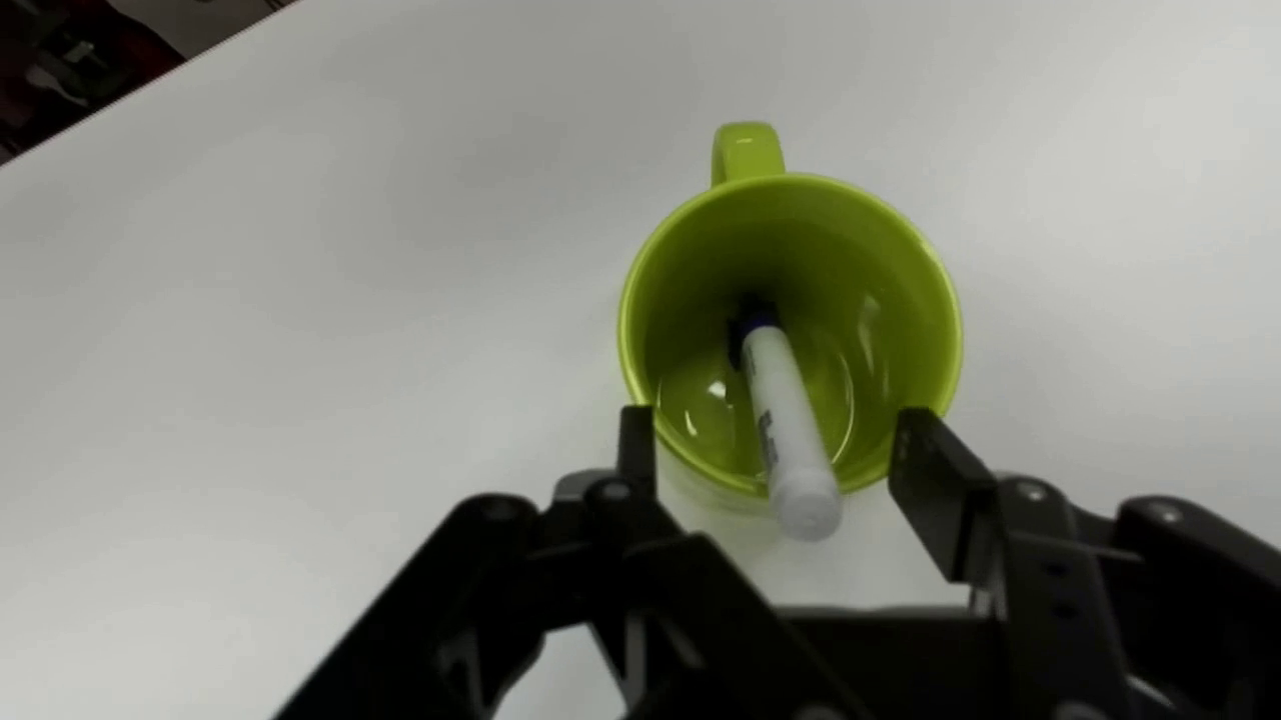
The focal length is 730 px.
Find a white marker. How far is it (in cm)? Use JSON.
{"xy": [794, 456], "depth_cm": 15.9}
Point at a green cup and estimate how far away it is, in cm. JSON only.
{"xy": [785, 236], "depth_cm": 20.8}
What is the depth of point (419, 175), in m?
0.30
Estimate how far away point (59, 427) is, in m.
0.28
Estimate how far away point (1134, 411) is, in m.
0.26
